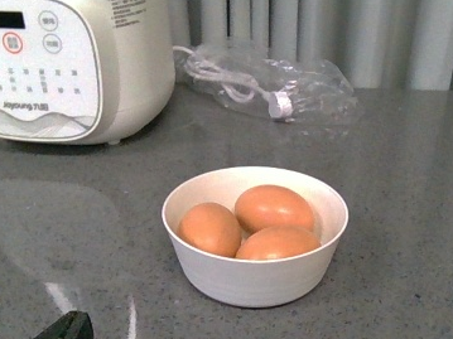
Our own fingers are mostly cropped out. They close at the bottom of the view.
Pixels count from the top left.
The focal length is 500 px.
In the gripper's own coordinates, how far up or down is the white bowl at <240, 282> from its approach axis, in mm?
down by 112
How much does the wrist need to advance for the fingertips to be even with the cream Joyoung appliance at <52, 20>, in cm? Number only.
37.7
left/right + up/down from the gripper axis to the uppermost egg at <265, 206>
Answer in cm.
right by 0.5, down by 10.1
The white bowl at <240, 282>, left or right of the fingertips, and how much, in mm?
left by 12
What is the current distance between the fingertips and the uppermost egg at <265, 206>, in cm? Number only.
24.9
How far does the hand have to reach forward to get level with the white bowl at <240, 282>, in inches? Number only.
6.2
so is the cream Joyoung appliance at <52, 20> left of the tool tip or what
Yes.
